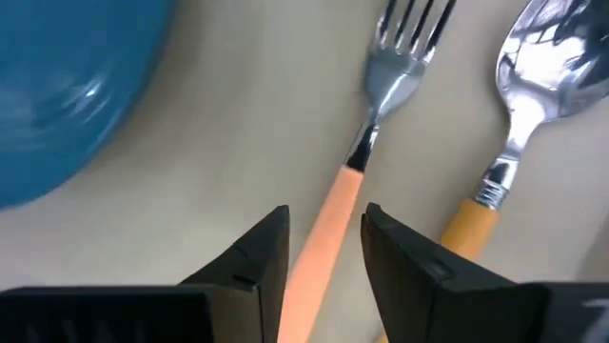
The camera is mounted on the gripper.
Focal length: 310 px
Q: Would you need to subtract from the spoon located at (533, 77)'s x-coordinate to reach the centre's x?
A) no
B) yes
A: B)
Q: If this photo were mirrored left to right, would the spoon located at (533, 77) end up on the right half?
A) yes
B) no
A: B)
